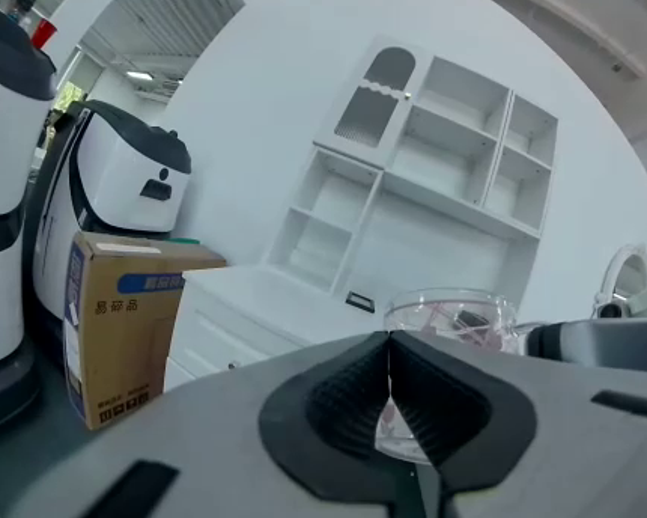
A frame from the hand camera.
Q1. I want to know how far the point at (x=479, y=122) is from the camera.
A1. Close to 84.4 centimeters.

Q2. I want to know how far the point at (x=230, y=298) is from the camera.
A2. Close to 52.5 centimeters.

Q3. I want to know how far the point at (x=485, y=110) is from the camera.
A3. Close to 81.0 centimeters.

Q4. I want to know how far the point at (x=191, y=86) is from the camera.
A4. Close to 128.1 centimeters.

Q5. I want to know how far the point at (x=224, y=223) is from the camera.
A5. Close to 119.7 centimeters.

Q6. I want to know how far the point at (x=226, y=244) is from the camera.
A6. Close to 119.5 centimeters.

